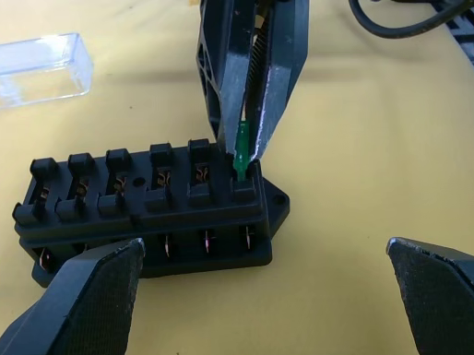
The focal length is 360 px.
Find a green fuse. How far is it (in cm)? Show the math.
Location: (242, 143)
Opposite edges: (241, 122), (241, 180)
Span in pixels = 180 - 122 = 58 px
Real span: about 1.9 cm
Depth = focal length * real span / span in pixels = 360 * 1.9 / 58 = 11.8 cm
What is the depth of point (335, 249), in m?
0.137
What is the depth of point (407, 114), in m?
0.184
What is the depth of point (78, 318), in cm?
6.4
